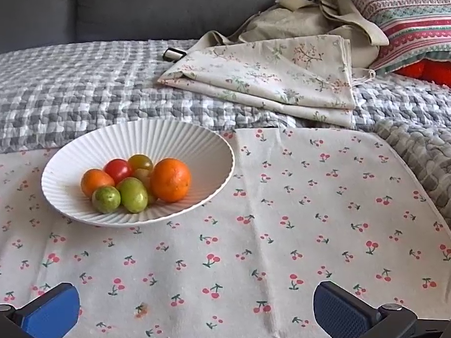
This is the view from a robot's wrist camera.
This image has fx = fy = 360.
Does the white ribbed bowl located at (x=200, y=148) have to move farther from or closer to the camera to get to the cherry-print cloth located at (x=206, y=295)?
closer
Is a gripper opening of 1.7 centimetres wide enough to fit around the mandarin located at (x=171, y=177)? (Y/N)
N
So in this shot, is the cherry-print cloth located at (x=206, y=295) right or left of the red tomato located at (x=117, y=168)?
right
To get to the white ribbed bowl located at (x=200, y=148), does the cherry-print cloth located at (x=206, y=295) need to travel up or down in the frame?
up
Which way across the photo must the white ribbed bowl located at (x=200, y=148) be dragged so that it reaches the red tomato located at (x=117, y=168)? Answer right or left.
left
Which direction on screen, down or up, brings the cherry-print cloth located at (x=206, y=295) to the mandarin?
up
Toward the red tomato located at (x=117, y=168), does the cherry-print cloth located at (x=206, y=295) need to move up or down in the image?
up
